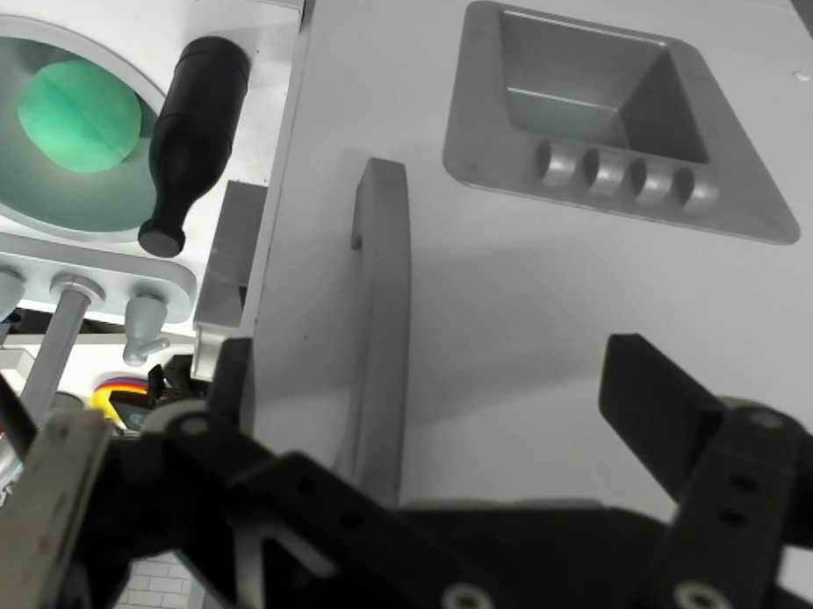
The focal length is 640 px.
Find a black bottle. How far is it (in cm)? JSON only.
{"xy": [197, 123], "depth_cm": 26.3}
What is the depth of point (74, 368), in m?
1.215
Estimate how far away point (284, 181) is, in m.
0.225
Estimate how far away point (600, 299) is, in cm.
21.8
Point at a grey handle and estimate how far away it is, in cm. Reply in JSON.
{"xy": [369, 462], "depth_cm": 15.4}
